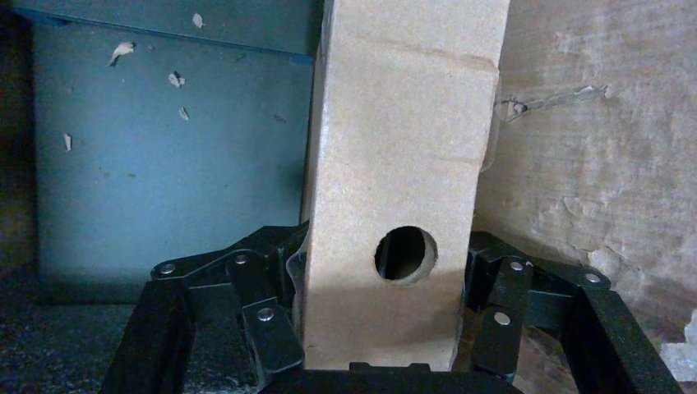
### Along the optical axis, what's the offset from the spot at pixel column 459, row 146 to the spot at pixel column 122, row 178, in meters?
~0.110m

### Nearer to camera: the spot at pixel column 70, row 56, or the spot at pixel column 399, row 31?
the spot at pixel column 399, row 31

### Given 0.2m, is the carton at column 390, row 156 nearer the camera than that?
yep

